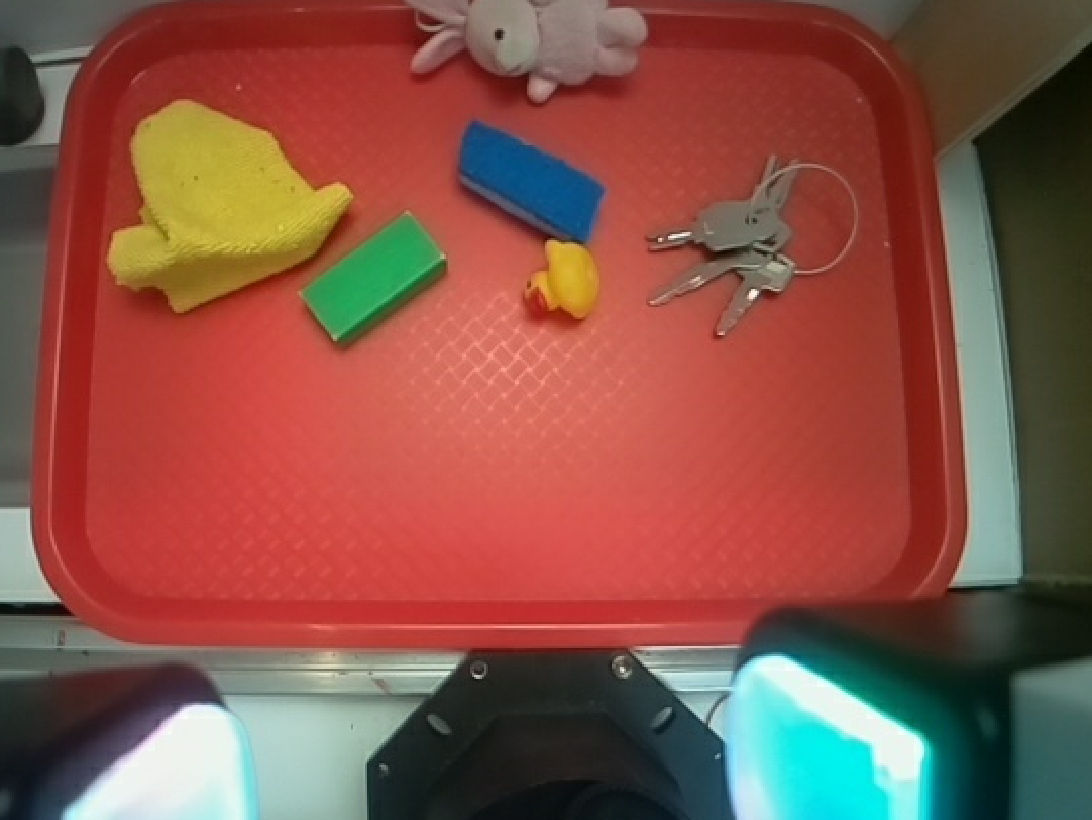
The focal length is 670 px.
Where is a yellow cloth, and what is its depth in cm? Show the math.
Location: (214, 202)
Edges: (174, 309), (261, 129)
Span in pixels = √((261 − 174)² + (309 − 129)²) = 200 px
Physical span ≈ 8.8 cm
Depth = focal length × physical span / span in pixels = 670 × 8.8 / 200 = 29.5 cm
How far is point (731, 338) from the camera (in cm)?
28.7
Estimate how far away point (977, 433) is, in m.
0.294
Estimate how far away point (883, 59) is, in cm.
29.1
